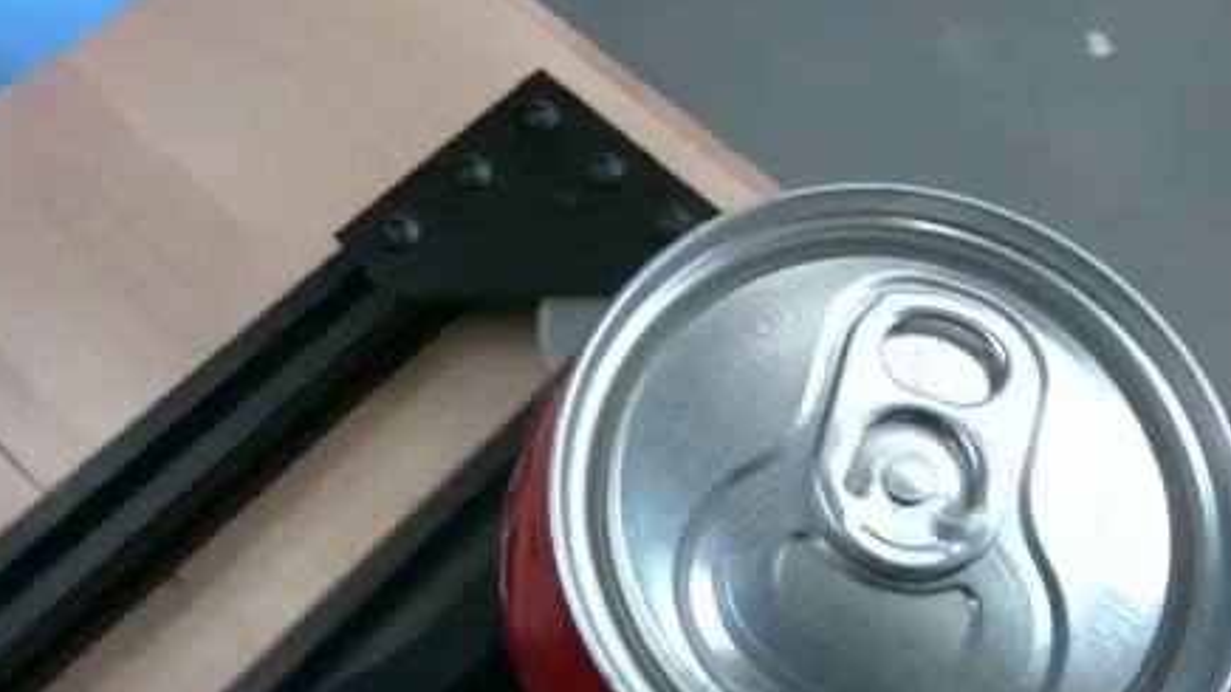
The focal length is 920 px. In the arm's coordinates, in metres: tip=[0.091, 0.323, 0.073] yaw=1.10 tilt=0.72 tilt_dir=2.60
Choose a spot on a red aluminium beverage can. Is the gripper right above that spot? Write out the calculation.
Red aluminium beverage can: pixel (873, 586)
Going straight down, the gripper lands at: (825, 624)
Gap right in the image: about -0.003 m
Gap up in the image: about -0.006 m (as if seen from straight overhead; perspective puts the point's pixel above the landing spot)
Image right, in the arm's axes = (cos(yaw), sin(yaw)) = (cos(1.10), sin(1.10)) = (0.454, 0.891)
Image up, in the arm's axes = (-sin(yaw), cos(yaw)) = (-0.891, 0.454)
Move = gap right * image right + gap up * image up = -0.003 * (0.454, 0.891) + (-0.006) * (-0.891, 0.454) = (0.004, -0.005) m
New position = tip + move = (0.091, 0.323) + (0.004, -0.005) = (0.095, 0.318) m
Distance to move = sqrt(0.004^2 + (-0.005)^2) = 0.006 m
Lined up (within 0.02 m)? 0.006 < 0.02, so yes
